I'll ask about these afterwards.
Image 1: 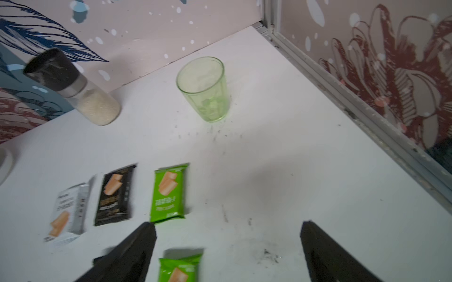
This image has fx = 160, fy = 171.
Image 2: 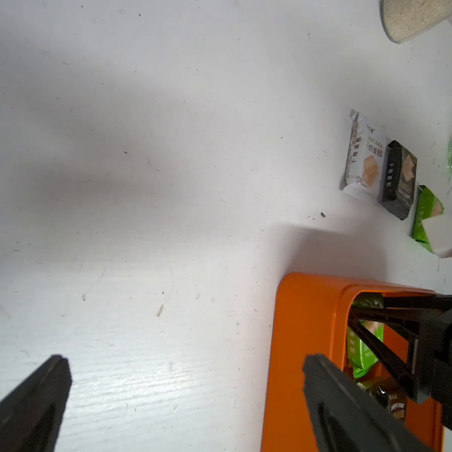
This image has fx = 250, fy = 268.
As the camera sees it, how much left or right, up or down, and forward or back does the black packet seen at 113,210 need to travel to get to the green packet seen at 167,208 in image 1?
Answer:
0.082 meters to the right, 0.009 meters up and 0.015 meters back
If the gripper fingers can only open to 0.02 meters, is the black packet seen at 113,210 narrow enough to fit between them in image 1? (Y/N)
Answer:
N
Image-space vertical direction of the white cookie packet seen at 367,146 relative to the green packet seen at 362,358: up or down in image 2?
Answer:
up
